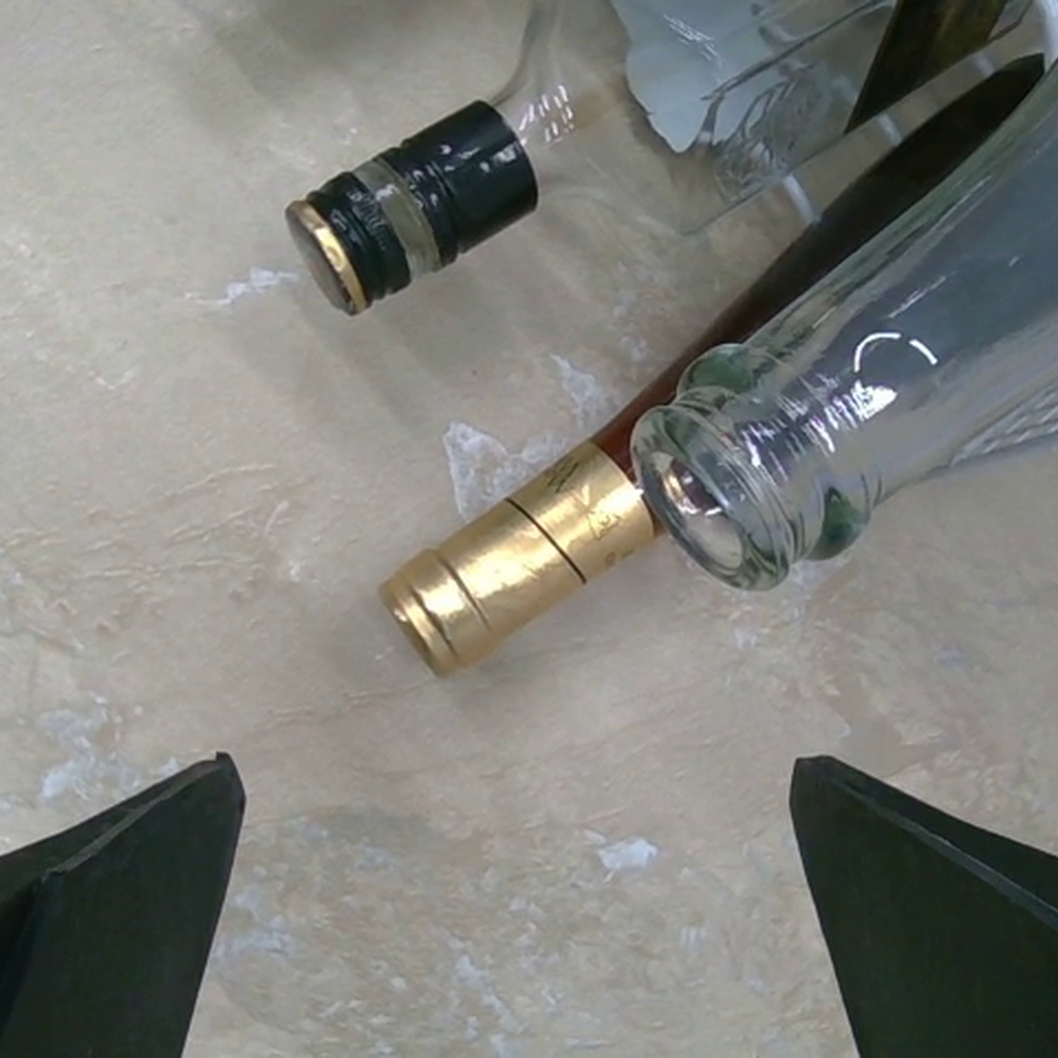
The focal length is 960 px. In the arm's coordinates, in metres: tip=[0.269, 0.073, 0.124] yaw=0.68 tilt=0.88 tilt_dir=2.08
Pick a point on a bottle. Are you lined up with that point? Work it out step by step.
Bottle: at (673, 100)
Spot straight below the gripper: (425, 727)
Error right in the picture ≈ 0.046 m
Error up in the picture ≈ 0.144 m
Picture right, in the arm's axes = (cos(yaw), sin(yaw)) = (cos(0.68), sin(0.68)) = (0.778, 0.629)
Picture up, in the arm's axes = (-sin(yaw), cos(yaw)) = (-0.629, 0.778)
Move = error right × picture right + error up × picture up = 0.046 × (0.778, 0.629) + 0.144 × (-0.629, 0.778) = (-0.055, 0.141) m
Goal = tip + move = (0.269, 0.073) + (-0.055, 0.141) = (0.214, 0.214) m
Length of the move = √((-0.055)² + 0.141²) = 0.151 m
Lined up (within 0.02 m)? 0.151 ≥ 0.02, so no
